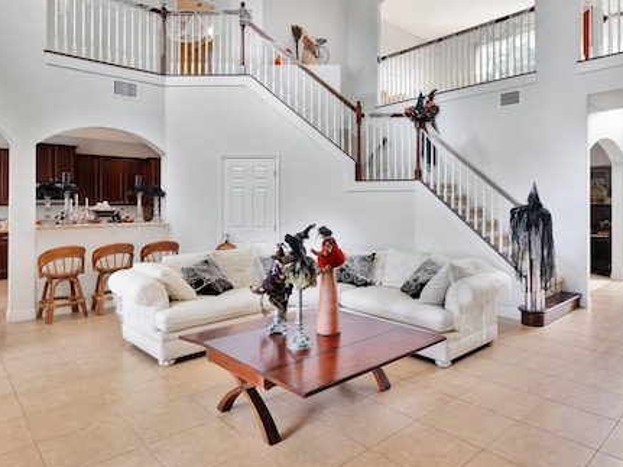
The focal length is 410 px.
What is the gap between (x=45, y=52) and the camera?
574 centimetres

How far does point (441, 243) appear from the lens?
6.05m

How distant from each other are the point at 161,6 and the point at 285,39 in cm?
231

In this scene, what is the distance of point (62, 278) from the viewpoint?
18.2 feet

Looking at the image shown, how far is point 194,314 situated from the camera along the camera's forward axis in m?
4.07

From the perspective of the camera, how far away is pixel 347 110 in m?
7.04

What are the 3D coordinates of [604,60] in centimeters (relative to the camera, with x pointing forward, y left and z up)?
(530, -399, 235)

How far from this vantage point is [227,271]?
509 cm

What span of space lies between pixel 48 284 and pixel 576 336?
251 inches

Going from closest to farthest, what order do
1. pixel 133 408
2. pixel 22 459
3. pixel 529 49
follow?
pixel 22 459 < pixel 133 408 < pixel 529 49

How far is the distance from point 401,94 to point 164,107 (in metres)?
4.53

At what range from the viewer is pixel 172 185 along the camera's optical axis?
672 cm

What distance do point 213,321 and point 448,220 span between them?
3595 millimetres

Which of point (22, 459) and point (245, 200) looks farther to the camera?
point (245, 200)

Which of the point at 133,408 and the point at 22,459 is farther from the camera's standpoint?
the point at 133,408

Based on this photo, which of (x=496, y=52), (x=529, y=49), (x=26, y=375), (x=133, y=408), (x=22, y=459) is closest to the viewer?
(x=22, y=459)

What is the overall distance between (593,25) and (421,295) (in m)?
4.91

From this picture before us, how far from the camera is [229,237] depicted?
685 centimetres

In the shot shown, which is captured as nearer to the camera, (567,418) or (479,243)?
(567,418)

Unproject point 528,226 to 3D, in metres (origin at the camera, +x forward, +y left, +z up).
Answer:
(4.83, -2.63, 0.09)

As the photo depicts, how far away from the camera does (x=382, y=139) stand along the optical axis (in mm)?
6889

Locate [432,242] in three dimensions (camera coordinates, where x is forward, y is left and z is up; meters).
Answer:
(6.16, -1.85, -0.13)

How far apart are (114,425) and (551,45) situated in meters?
6.96
